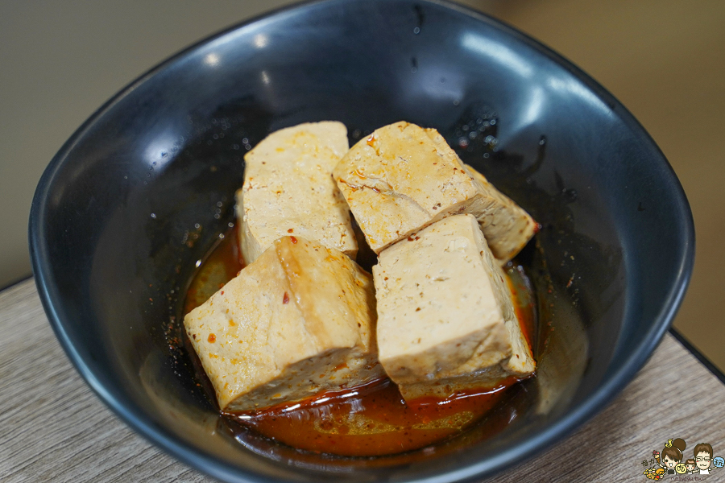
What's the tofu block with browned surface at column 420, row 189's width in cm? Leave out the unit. 3.1
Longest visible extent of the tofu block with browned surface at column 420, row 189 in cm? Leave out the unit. 4.6
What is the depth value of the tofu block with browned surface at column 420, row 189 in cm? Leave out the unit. 20.0
